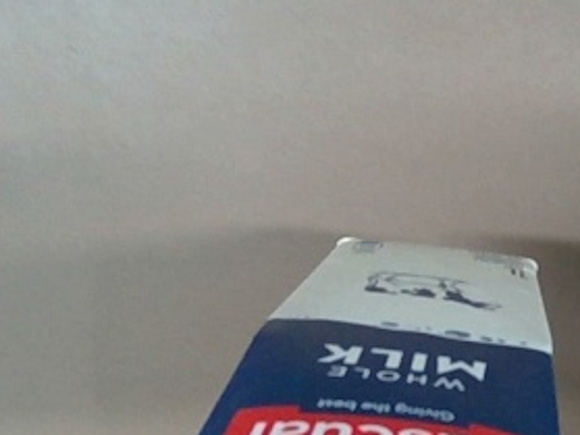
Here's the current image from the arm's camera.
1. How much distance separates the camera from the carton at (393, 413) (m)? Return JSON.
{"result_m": 0.147}
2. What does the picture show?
A blue, white and red carton of whole milk appears upside down against a plain greyish-beige surface.
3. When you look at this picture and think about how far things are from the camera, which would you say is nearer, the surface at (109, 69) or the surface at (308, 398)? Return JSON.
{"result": "surface at (308, 398)"}
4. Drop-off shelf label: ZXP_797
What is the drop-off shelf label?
The drop-off shelf label is ZXP_797.
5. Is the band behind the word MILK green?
No, it's dark blue.
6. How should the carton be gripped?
Grip it gently by its opposite sides so it doesn't get crushed.
